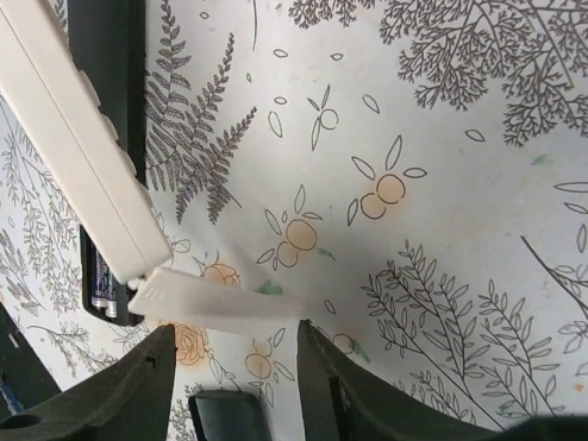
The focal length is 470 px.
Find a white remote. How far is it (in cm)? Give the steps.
Position in the image: (11, 26)
Opposite edges: (30, 136), (95, 96)
Size in the image = sqrt((95 - 30)**2 + (136 - 96)**2) = 76 px
True size ~ 1.9 cm
Distance = focal length * true size / size in the image = 470 * 1.9 / 76 = 11.8 cm
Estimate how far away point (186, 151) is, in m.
0.194
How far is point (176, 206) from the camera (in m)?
0.204
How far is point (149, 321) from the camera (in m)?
0.231
